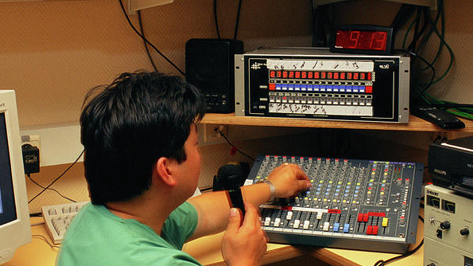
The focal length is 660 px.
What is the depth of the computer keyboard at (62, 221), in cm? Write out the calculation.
Edge pixels: (42, 206), (84, 206)
Real size parallel to the image plane ≈ 11.8 cm
Apparent size = 84 − 42 = 42 px
Distance = focal length × real size ÷ apparent size = 660 × 11.8 ÷ 42 = 185.4 cm
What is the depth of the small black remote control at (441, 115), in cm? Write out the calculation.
Edge pixels: (416, 106), (462, 128)
Real size parallel to the image plane ≈ 15.3 cm
Apparent size = √((462 − 416)² + (128 − 106)²) = 51 px
Distance = focal length × real size ÷ apparent size = 660 × 15.3 ÷ 51 = 198.0 cm
